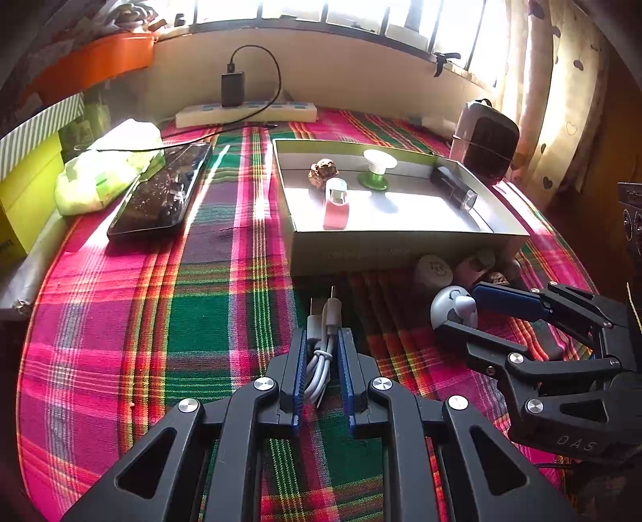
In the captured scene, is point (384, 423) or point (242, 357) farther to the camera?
point (242, 357)

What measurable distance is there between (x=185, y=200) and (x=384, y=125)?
47.0 centimetres

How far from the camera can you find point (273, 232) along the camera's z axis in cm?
17.8

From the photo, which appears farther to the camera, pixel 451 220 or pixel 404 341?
pixel 451 220

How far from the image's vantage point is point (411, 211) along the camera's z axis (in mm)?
225

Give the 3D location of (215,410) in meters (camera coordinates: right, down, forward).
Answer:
(-0.035, 0.046, 0.068)

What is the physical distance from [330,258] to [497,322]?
0.141 meters

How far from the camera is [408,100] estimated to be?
488 millimetres

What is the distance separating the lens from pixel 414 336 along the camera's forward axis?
0.458 feet

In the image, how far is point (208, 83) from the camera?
37.0 centimetres

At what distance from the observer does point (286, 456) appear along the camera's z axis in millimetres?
89

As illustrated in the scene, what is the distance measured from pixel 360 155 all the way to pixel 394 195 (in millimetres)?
58

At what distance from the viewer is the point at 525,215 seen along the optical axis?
1.031ft

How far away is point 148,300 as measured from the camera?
127mm

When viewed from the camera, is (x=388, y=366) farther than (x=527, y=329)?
No

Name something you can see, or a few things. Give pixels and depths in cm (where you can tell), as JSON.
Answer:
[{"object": "box", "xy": [361, 250], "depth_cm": 14.3}, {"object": "coiled white cable", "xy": [321, 353]}, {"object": "tray", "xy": [401, 249], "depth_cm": 15.1}, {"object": "walnut", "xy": [496, 278], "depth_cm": 15.4}, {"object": "yellow-green carton", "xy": [24, 192]}]

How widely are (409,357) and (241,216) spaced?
0.518 ft

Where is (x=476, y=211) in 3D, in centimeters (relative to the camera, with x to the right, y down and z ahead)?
(19.4, -7.7, 25.9)
